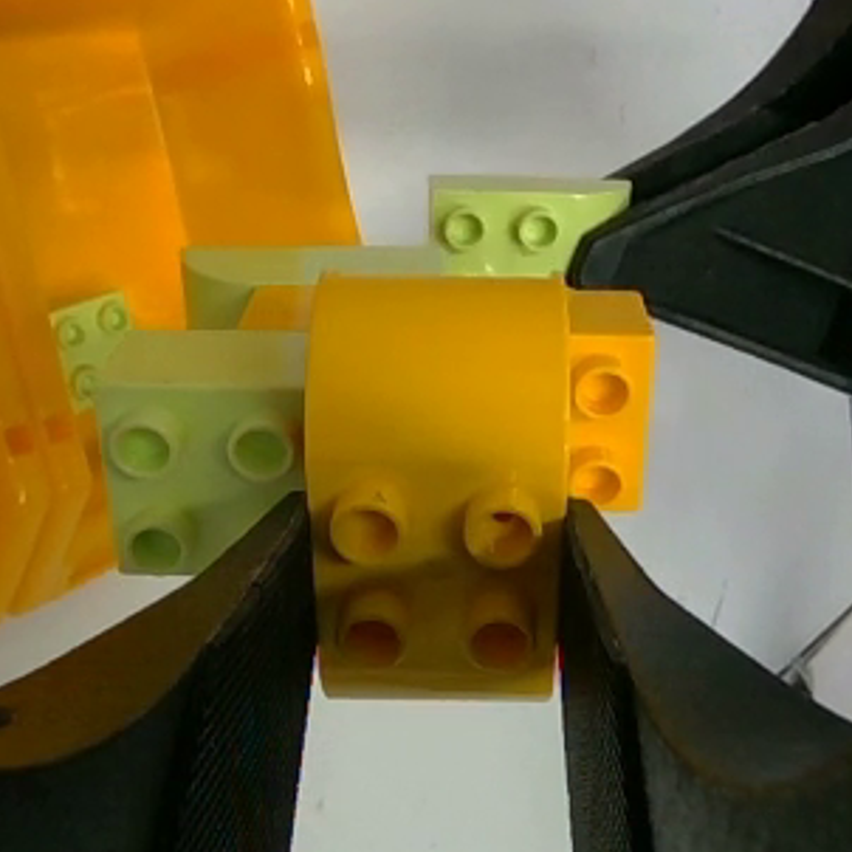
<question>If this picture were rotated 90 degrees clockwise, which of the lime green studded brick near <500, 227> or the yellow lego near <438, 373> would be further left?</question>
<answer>the yellow lego</answer>
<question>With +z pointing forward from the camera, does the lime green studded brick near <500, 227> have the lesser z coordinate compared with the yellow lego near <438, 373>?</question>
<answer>no</answer>
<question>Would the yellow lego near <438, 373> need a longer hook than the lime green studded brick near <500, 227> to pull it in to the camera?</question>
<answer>no</answer>
